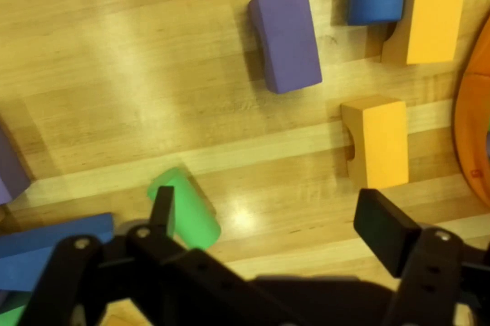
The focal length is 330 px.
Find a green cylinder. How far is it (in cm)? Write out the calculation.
Location: (198, 230)
Edges: (159, 175), (211, 245)
Size in pixels = sqrt((211 - 159)**2 + (245 - 175)**2) = 87 px
Actual size ~ 8.0 cm
Depth = focal length * actual size / size in pixels = 330 * 8.0 / 87 = 30.3 cm
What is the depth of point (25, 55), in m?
0.28
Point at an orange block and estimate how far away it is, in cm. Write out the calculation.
Location: (375, 113)
Edges: (372, 97), (382, 188)
Size in pixels = sqrt((382 - 372)**2 + (188 - 97)**2) = 92 px
Actual size ~ 8.0 cm
Depth = focal length * actual size / size in pixels = 330 * 8.0 / 92 = 28.7 cm
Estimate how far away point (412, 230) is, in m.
0.12
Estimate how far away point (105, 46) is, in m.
0.28
